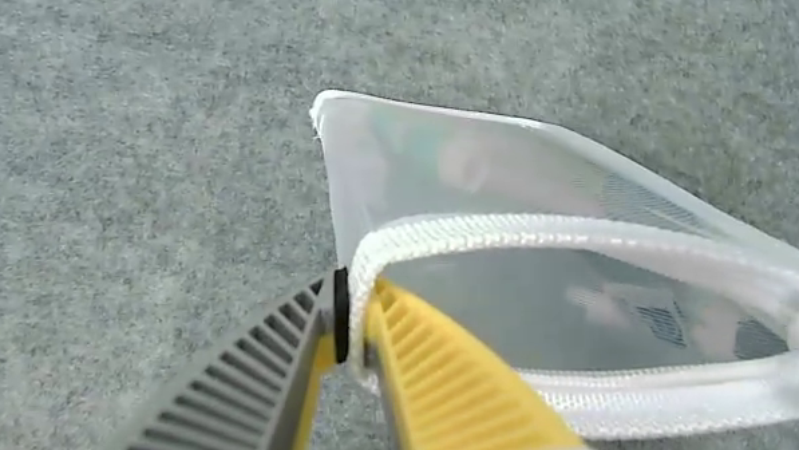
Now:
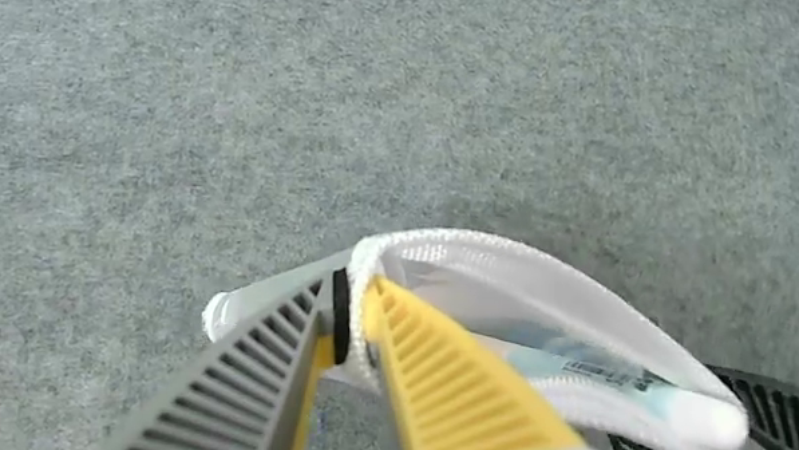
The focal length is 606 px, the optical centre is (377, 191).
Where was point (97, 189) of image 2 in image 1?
[186, 76]
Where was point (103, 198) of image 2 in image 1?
[192, 87]
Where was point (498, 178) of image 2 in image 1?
[627, 124]
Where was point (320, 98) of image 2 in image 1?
[437, 2]
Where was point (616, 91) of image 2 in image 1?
[783, 36]
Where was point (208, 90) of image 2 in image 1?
out of view
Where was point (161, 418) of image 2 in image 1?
on the gripper
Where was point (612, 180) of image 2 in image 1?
[758, 141]
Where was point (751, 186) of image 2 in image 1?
out of view
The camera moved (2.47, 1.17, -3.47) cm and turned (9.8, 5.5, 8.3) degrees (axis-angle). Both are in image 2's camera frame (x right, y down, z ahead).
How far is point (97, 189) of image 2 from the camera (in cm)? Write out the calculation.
Same point in image 1: (186, 76)
Lens distortion: small
Without the rotation = (186, 76) rotated by (-9.8, -5.5, -8.3) degrees = (116, 212)
Disparity in y = 212 − 189 = 23 px
Pixels from centre = 212 − 191 = 21 px
Depth = (focal length × move down − pixels from centre × move ahead) ÷ disparity = (606 × 1.17 − 21 × (-3.47)) ÷ 23 = (709.02 − (-72.87)) ÷ 23 = 781.89 ÷ 23 = 34.0 cm
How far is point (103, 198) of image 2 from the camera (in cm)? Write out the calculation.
Same point in image 1: (192, 87)
Lens distortion: small
Without the rotation = (192, 87) rotated by (-9.8, -5.5, -8.3) degrees = (123, 222)
Disparity in y = 222 − 198 = 24 px
Pixels from centre = 222 − 191 = 31 px
Depth = (focal length × move down − pixels from centre × move ahead) ÷ disparity = (606 × 1.17 − 31 × (-3.47)) ÷ 24 = (709.02 − (-107.57)) ÷ 24 = 816.59 ÷ 24 = 34.0 cm
